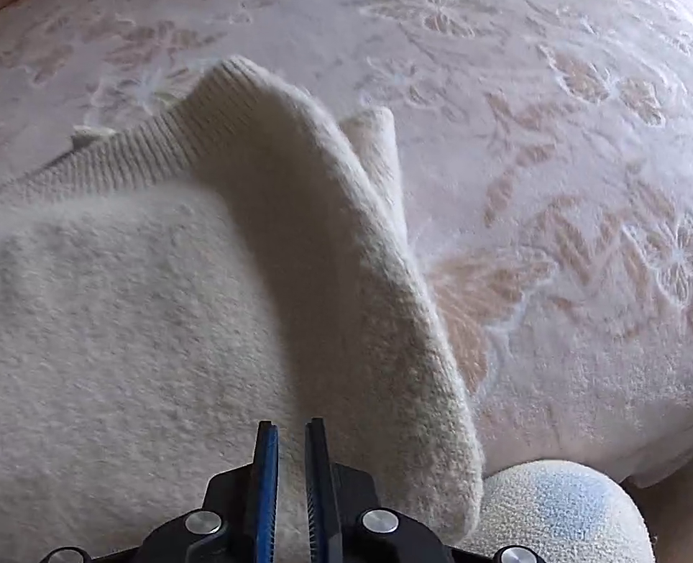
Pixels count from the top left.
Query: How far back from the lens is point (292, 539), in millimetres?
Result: 125 millimetres from the camera.
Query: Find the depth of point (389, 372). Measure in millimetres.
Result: It's roughly 143 millimetres from the lens.
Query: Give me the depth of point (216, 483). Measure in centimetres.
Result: About 8.7 centimetres from the camera.
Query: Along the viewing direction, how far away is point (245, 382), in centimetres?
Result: I'd say 15.1 centimetres.
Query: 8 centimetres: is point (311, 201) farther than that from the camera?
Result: yes
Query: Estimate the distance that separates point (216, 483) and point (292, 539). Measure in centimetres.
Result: Close to 5.5 centimetres.
